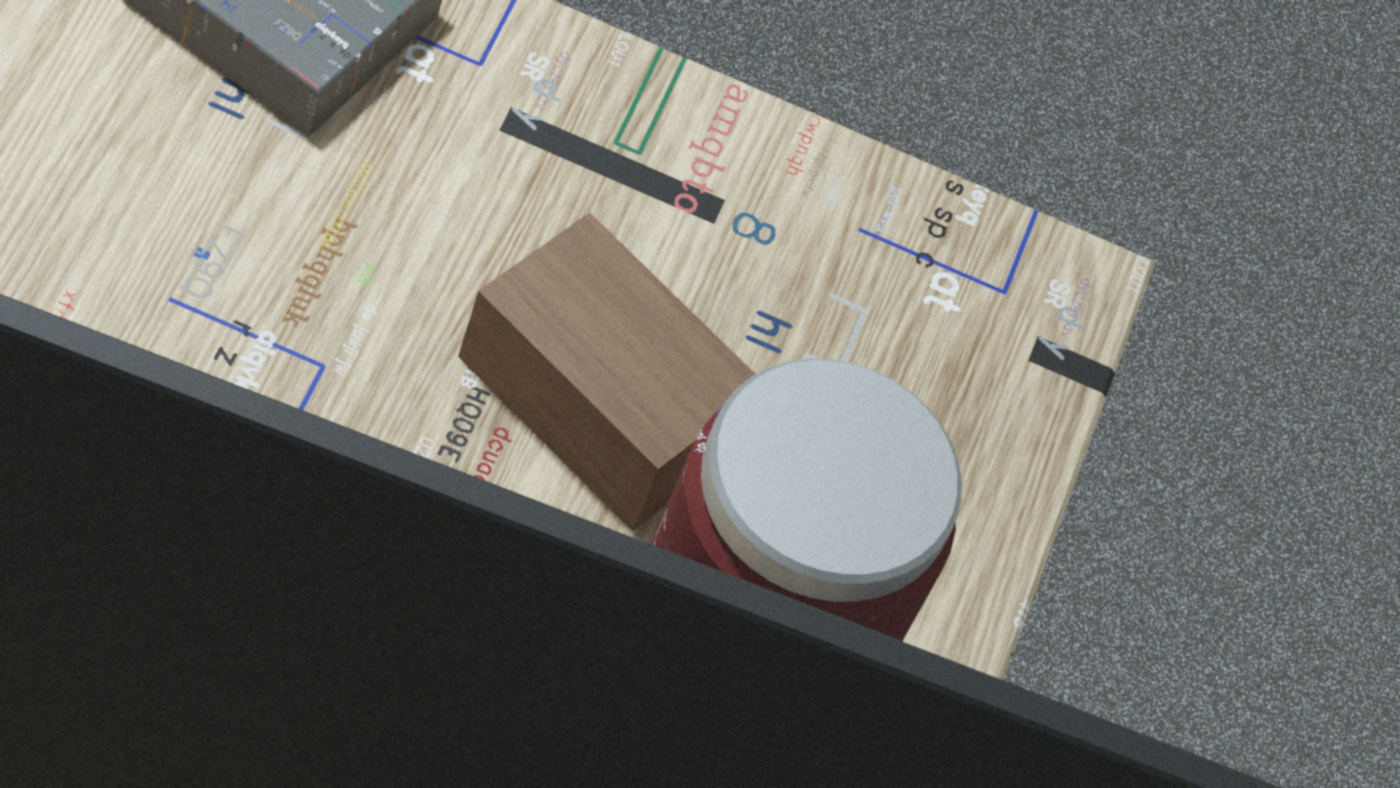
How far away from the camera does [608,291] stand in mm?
1263

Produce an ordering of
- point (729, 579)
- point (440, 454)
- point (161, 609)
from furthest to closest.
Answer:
point (440, 454) → point (161, 609) → point (729, 579)

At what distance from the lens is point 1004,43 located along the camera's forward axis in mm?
2546

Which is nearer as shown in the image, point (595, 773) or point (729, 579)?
point (729, 579)

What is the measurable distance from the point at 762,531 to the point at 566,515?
1.157 feet

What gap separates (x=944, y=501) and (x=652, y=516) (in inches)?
6.75

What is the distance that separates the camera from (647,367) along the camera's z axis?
1.25 metres

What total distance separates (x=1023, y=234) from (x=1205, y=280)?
44.60 inches

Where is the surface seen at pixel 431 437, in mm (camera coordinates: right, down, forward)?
(-89, 14, 1267)

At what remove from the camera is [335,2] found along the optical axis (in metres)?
1.32

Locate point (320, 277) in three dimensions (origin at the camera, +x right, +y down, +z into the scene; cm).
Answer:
(-12.8, -3.9, 129.0)

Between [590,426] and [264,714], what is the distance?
414 millimetres

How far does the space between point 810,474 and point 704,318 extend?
0.21 m

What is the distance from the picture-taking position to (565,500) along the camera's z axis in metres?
1.26

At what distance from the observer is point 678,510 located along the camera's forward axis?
3.729 feet

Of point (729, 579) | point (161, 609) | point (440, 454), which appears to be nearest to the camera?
point (729, 579)

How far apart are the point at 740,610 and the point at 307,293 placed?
55.8 cm

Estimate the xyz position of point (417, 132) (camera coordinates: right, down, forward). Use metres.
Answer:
(-0.099, -0.091, 1.331)

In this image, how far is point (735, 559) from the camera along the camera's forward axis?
111.6 centimetres

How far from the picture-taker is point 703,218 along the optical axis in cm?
133.9

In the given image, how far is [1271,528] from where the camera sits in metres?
2.39

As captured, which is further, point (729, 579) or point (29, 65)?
point (29, 65)

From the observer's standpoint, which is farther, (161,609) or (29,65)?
(29,65)
